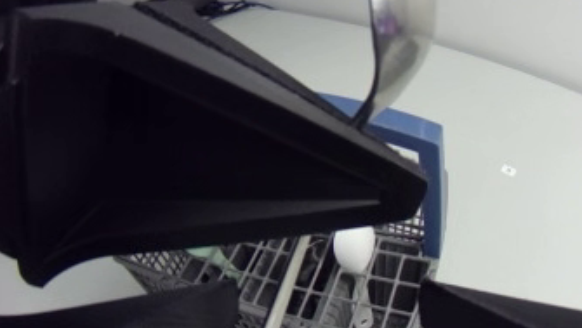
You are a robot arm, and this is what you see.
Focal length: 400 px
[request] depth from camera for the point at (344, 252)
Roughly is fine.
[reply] 9in
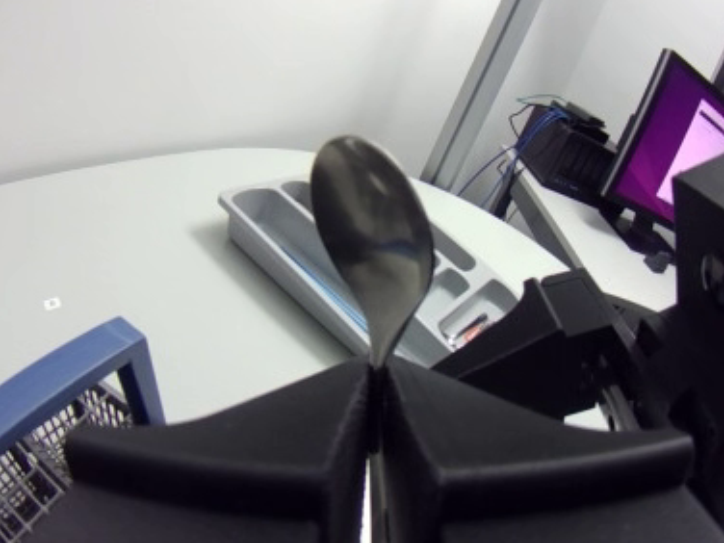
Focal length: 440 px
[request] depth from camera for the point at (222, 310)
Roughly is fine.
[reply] 18in
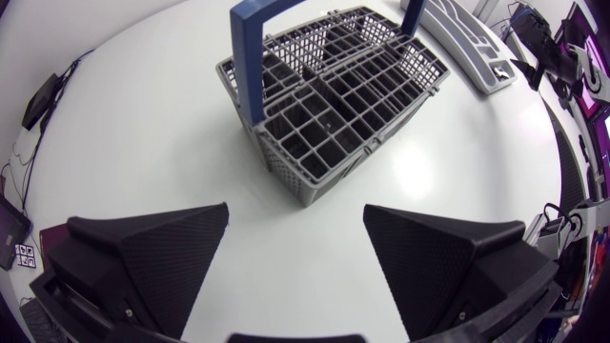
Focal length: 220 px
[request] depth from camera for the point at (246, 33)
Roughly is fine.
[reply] 4in
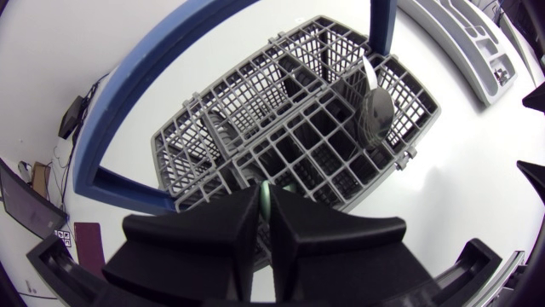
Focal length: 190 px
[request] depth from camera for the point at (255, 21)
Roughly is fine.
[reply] 15in
